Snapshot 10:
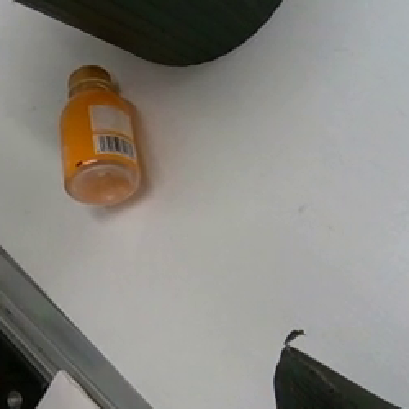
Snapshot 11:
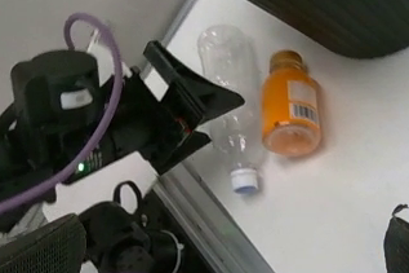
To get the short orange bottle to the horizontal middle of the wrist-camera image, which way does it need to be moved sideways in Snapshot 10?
right
